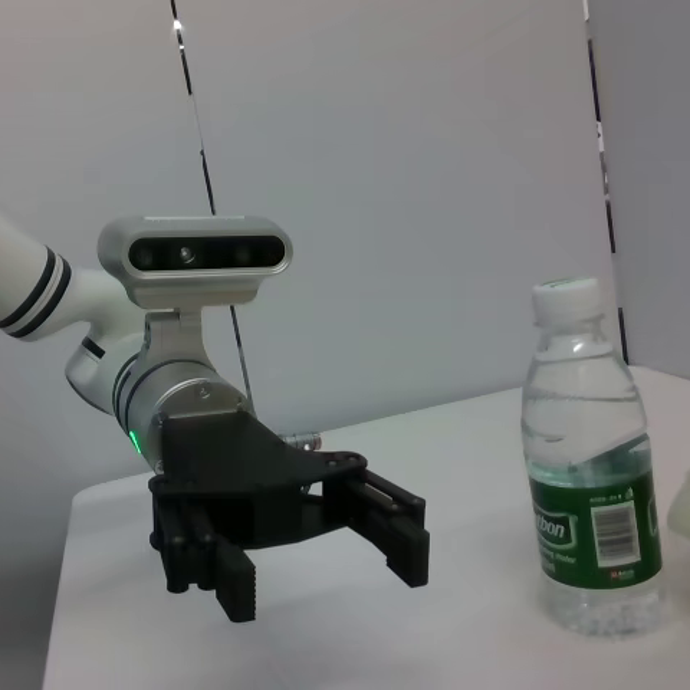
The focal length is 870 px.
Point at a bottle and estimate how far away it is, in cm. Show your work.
Location: (591, 475)
Endpoints: (565, 280), (610, 637)
Apparent size = √((610 - 565)² + (637 - 280)²) = 360 px
Physical size ≈ 17.9 cm
Depth = focal length × physical size / apparent size = 870 × 17.9 / 360 = 43.3 cm
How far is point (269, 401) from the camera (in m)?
0.901
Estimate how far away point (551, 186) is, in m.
0.894
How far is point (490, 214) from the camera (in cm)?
89.2
